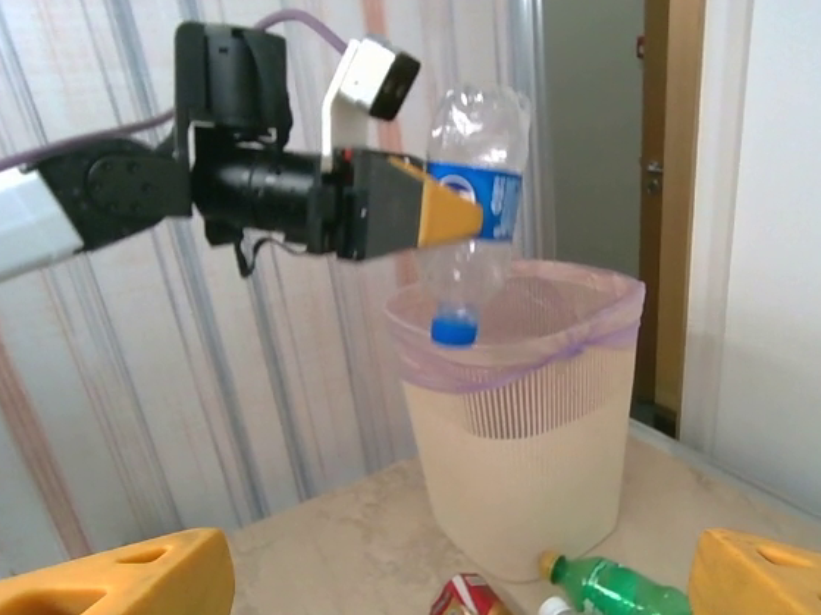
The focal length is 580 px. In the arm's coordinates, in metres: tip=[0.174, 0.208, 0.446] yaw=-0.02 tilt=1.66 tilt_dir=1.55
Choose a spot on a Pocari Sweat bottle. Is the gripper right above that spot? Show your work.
Pocari Sweat bottle: pixel (478, 148)
Going straight down, the gripper lands: below the picture
Error right in the picture ≈ 0.011 m
Error up in the picture ≈ 0.294 m
Picture right, in the arm's axes = (cos(yaw), sin(yaw)) = (cos(-0.02), sin(-0.02)) = (1.000, -0.020)
Picture up, in the arm's axes = (-sin(yaw), cos(yaw)) = (0.020, 1.000)
Move = error right · picture right + error up · picture up = 0.011 · (1.000, -0.020) + 0.294 · (0.020, 1.000) = (0.017, 0.294) m
Target = tip + move = (0.174, 0.208) + (0.017, 0.294) = (0.191, 0.502) m
Length of the move = √(0.017² + 0.294²) = 0.294 m
Lined up (within 0.02 m)? 0.294 ≥ 0.02, so no
